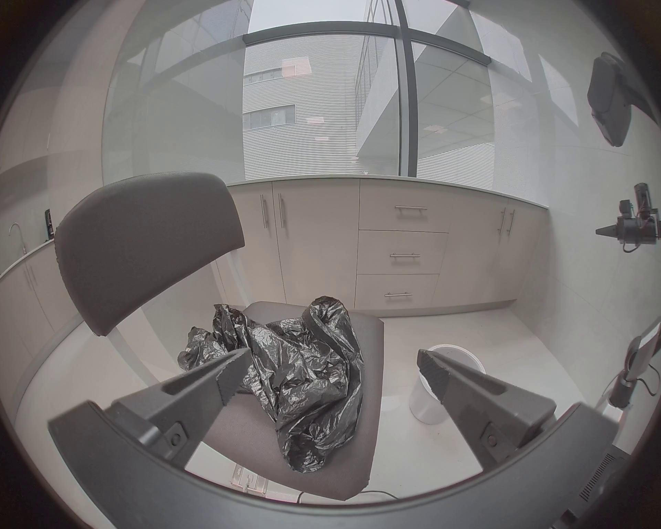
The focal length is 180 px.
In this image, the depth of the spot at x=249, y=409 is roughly 8.4 inches.
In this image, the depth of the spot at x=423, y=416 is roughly 18.2 inches.
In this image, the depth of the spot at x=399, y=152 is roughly 42.2 inches.
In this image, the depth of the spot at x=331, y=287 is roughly 35.9 inches.
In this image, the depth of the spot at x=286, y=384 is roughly 7.8 inches.
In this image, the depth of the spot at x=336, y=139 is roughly 41.3 inches.
